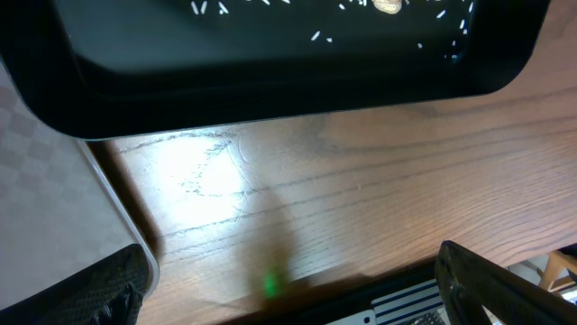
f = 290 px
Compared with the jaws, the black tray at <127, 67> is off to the left.
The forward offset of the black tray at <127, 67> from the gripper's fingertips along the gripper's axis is 4.1 in.
